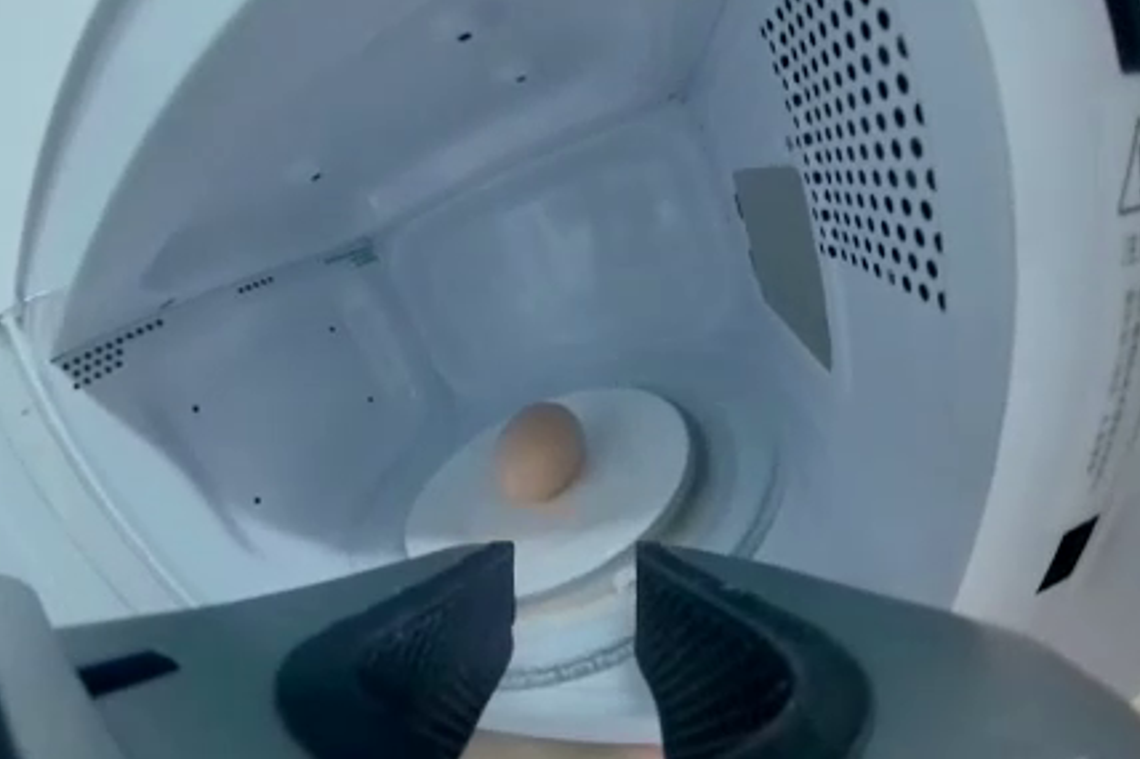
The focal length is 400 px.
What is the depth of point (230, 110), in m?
0.093
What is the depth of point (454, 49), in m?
0.123
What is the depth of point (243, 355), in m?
0.201
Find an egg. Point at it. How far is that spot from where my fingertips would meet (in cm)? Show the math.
Where the fingertips would meet: pixel (549, 542), depth ~ 10.7 cm
Egg: pixel (536, 462), depth ~ 17.4 cm
Ahead = object depth - fingertip depth = 17.4 - 10.7 = 6.7 cm
Right of the fingertips ~ -1.0 cm
Down from the fingertips ~ -0.5 cm
Straight-line distance = sqrt(ahead**2 + right**2 + down**2) = sqrt(6.7**2 + (-1.0)**2 + (-0.5)**2) = 6.8 cm
